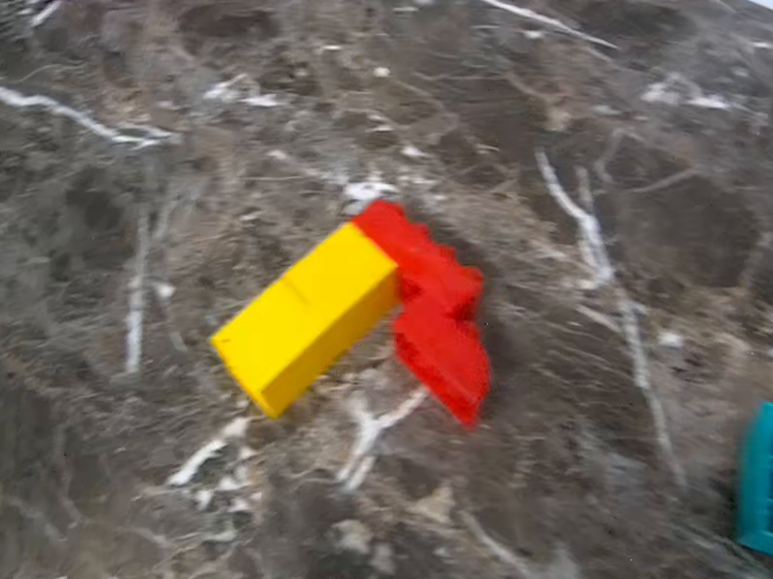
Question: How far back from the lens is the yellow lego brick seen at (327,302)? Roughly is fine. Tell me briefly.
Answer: 10 in or so.

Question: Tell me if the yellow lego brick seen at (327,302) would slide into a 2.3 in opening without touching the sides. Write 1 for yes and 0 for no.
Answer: 1

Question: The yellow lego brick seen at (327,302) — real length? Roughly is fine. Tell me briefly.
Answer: 3 in.

